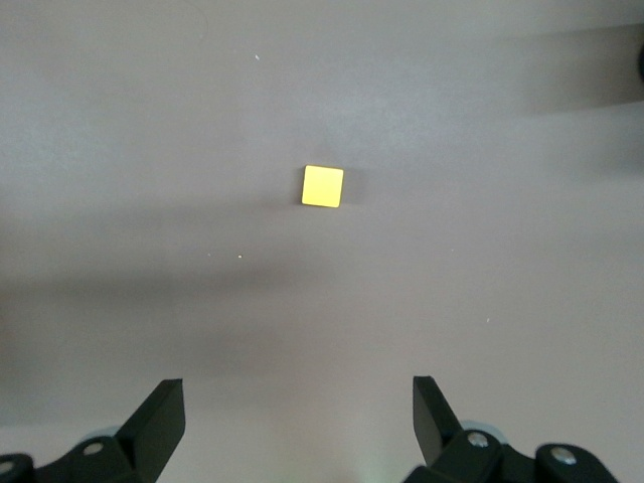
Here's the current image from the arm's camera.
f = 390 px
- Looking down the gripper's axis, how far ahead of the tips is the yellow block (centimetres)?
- 35.3cm along the approach axis.
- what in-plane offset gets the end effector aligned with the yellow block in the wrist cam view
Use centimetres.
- 1.3cm right and 9.9cm up in the gripper frame.
